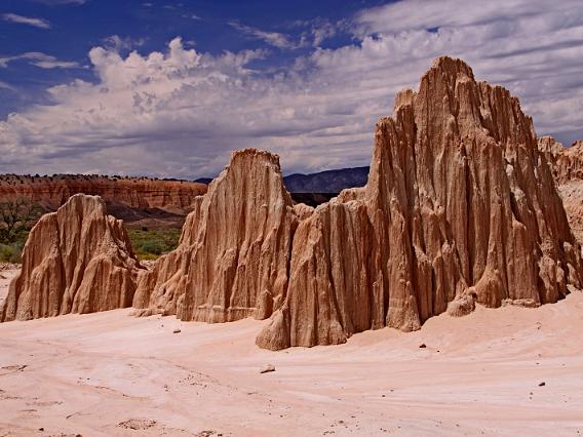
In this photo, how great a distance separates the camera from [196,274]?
2156 cm

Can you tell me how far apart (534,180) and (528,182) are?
289 mm

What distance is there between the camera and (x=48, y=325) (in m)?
23.3

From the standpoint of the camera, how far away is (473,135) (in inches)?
774

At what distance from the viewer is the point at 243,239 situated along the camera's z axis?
71.2 feet

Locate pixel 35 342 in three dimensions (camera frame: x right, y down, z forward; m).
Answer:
(-7.38, 3.56, 20.17)

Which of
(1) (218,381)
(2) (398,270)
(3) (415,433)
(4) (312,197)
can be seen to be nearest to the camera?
(3) (415,433)

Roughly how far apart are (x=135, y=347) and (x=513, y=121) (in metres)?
12.8

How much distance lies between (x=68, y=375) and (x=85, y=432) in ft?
13.9

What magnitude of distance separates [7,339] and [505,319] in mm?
14323

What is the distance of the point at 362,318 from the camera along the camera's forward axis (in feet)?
59.1

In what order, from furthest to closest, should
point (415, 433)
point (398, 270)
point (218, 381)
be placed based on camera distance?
point (398, 270), point (218, 381), point (415, 433)

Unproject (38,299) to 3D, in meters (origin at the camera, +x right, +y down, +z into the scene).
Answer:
(-8.92, 2.84, 24.69)

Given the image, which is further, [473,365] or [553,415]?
[473,365]

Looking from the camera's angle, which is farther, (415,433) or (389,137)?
(389,137)

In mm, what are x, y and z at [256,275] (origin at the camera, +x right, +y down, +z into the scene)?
(-1045, 1681, 20766)

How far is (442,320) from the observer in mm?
17976

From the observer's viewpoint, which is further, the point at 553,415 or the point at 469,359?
the point at 469,359

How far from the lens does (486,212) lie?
1909 cm

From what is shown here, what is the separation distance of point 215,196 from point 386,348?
7915mm

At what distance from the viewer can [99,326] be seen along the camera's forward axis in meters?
22.5

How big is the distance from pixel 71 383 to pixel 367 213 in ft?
28.2

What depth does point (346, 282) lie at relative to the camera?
18.0m
